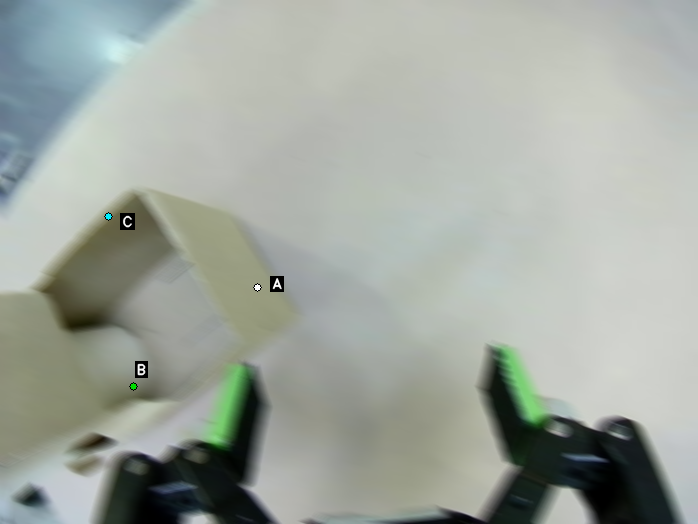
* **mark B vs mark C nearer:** mark C
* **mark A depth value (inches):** 8.5
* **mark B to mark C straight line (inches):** 5.1
